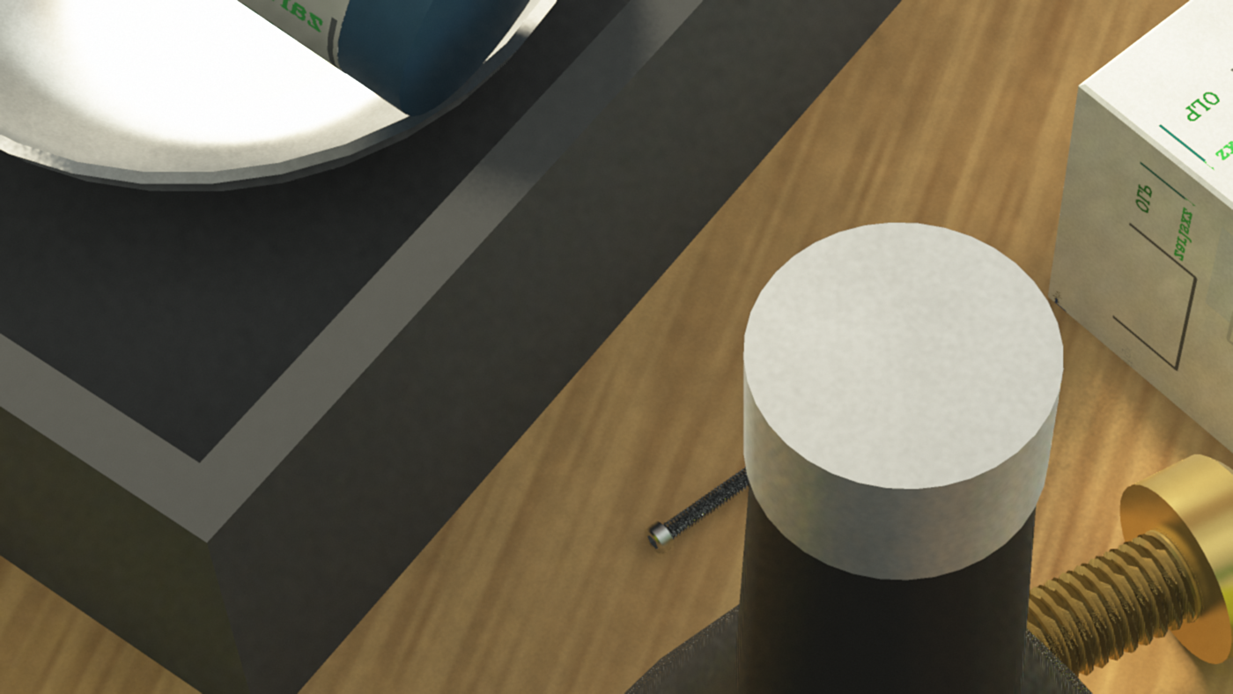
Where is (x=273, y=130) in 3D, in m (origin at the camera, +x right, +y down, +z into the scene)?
(-0.075, -0.047, 0.681)

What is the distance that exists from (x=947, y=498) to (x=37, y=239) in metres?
0.417

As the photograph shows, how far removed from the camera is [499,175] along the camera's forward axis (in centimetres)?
58.8

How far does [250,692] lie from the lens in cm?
59.4

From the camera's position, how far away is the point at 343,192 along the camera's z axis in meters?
0.677

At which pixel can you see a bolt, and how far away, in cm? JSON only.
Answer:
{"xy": [695, 513], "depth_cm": 62.7}

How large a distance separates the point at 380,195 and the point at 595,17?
67 mm

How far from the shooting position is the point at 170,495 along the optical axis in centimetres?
55.2

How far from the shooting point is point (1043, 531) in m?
0.628

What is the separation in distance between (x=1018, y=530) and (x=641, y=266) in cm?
35.1

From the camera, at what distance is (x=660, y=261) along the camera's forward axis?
2.168 ft

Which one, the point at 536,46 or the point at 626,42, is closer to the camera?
the point at 626,42

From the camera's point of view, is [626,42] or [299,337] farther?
[299,337]

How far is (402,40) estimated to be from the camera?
1.945ft

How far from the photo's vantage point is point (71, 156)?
65.8 cm

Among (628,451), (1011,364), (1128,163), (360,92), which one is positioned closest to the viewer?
(1011,364)

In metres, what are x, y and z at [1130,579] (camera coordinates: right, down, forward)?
(0.097, 0.044, 0.591)

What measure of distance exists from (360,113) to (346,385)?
0.129 metres
